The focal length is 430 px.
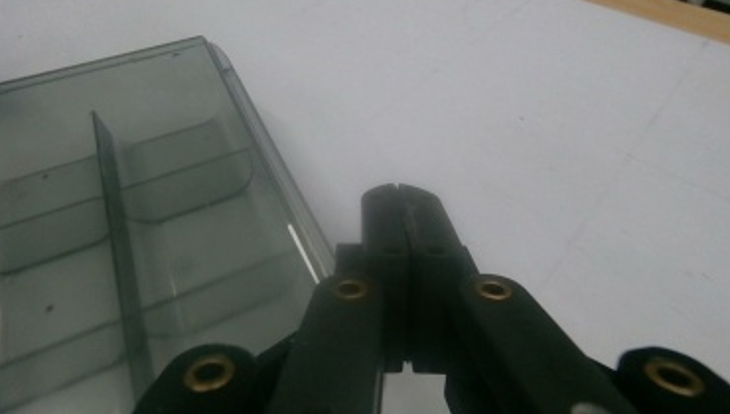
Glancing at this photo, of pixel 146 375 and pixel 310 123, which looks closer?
pixel 146 375

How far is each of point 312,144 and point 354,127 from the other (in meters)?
0.026

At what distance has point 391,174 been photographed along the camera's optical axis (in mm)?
212

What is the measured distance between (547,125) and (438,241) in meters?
0.183

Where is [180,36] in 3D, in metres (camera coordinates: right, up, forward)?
(-0.129, 0.120, 0.299)

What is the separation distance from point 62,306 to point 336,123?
0.152 meters

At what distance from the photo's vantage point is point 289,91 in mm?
256

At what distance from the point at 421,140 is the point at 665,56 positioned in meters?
0.190

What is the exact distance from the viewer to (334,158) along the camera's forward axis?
219 mm

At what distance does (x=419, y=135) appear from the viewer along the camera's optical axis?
23.1 centimetres

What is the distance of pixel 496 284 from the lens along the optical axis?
7.3 cm

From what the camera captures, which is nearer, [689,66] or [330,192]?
[330,192]

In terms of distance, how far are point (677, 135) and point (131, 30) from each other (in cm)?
35.6

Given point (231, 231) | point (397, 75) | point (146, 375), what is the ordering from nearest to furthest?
point (146, 375) < point (231, 231) < point (397, 75)

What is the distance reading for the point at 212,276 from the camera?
6.93 inches

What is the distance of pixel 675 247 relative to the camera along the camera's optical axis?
0.609 ft

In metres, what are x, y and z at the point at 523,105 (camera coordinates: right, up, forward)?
(0.092, 0.059, 0.248)

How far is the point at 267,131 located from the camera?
9.02 inches

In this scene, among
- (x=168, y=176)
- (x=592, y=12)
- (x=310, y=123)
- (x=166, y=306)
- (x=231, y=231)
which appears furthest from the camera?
(x=592, y=12)

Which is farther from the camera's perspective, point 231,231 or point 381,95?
point 381,95

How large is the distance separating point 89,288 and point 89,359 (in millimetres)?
35

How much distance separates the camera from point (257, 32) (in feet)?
0.989

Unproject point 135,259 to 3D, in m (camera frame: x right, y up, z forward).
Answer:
(-0.098, -0.022, 0.181)
